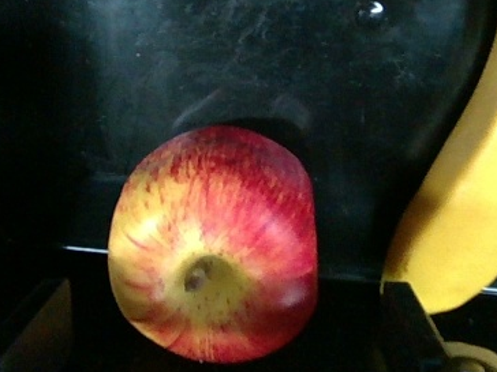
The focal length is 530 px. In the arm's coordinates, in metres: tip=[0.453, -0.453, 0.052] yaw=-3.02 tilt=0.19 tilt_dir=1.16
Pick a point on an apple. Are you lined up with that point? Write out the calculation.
Apple: pixel (210, 247)
Spot straight below the gripper: (226, 310)
Offset right in the image ≈ -0.002 m
Offset up in the image ≈ 0.027 m
Image right, in the arm's axes = (cos(yaw), sin(yaw)) = (cos(-3.02), sin(-3.02)) = (-0.993, -0.121)
Image up, in the arm's axes = (-sin(yaw), cos(yaw)) = (0.121, -0.993)
Move = offset right × image right + offset up × image up = -0.002 × (-0.993, -0.121) + 0.027 × (0.121, -0.993) = (0.005, -0.027) m
New position = tip + move = (0.453, -0.453) + (0.005, -0.027) = (0.458, -0.480) m
Length of the move = √(0.005² + (-0.027)²) = 0.027 m
Lined up (within 0.02 m)? 0.027 ≥ 0.02, so no
